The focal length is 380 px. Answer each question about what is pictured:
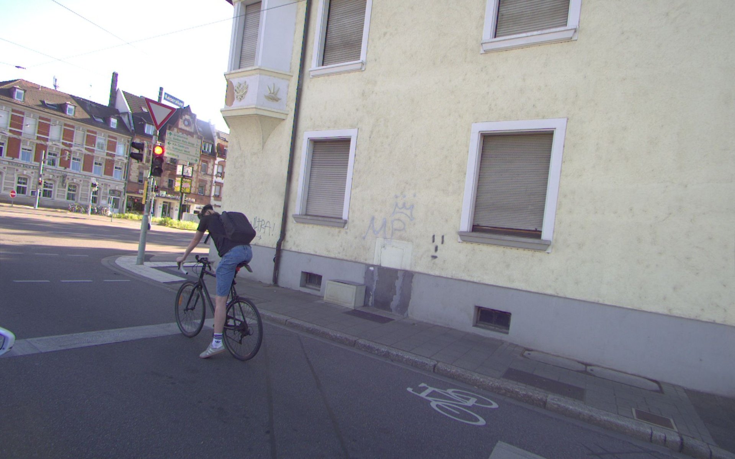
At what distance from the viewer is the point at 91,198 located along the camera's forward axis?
54.7 metres

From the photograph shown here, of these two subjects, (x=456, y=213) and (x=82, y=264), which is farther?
(x=82, y=264)

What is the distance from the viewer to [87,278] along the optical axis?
7.67 m

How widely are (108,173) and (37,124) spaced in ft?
29.5

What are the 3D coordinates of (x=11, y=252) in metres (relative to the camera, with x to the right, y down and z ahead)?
(-8.96, 0.30, 9.45)

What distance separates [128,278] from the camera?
27.4ft

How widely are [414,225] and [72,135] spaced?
5813cm

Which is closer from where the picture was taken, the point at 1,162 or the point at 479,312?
the point at 479,312

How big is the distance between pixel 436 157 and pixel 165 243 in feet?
51.9

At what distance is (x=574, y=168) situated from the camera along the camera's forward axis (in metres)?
5.97

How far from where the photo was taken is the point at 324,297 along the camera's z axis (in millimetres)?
7819

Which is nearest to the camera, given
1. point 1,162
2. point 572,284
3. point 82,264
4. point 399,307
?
point 572,284

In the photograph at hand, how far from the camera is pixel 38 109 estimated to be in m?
45.1

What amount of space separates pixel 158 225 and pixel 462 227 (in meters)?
32.3

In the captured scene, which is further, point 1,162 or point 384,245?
point 1,162

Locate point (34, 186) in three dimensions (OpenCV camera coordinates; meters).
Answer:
(-40.58, -6.28, 45.75)

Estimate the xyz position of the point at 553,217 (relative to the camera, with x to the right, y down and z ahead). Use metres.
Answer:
(2.96, -0.35, 6.07)

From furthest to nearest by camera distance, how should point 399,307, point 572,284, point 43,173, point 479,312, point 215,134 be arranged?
point 215,134 → point 43,173 → point 399,307 → point 479,312 → point 572,284

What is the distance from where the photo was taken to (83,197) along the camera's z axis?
1977 inches

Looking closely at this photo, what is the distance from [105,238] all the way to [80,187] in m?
43.4

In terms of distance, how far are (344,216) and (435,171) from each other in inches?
86.1

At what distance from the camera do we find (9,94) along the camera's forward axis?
44028 millimetres

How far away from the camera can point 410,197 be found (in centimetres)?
739
